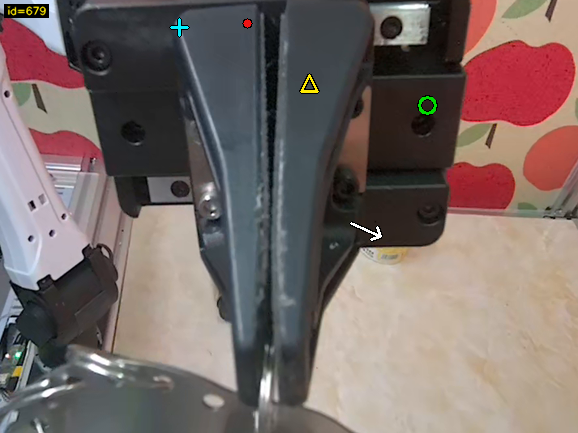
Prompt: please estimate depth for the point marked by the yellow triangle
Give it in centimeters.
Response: 11.0 cm

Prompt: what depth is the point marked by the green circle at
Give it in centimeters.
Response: 14.6 cm

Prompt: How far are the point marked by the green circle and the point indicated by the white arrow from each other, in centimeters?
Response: 3.7 cm

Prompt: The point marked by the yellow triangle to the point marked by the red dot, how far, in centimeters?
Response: 2.2 cm

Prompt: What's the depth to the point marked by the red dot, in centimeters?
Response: 11.9 cm

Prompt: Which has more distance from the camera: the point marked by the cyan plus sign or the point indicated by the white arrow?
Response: The point indicated by the white arrow

